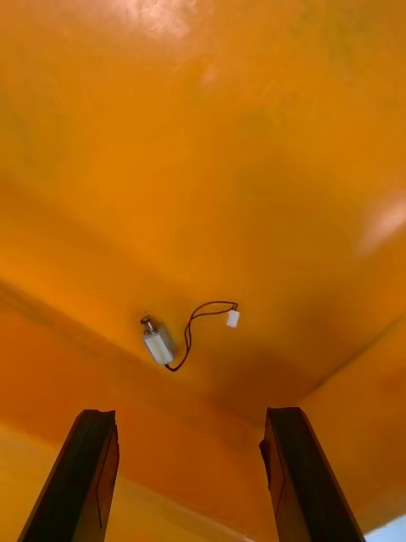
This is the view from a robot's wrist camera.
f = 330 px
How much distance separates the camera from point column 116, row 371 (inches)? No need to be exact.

7 inches.

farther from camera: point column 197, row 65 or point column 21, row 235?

Point column 21, row 235.

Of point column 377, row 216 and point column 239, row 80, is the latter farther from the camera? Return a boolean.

False

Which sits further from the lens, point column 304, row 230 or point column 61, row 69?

Point column 304, row 230.

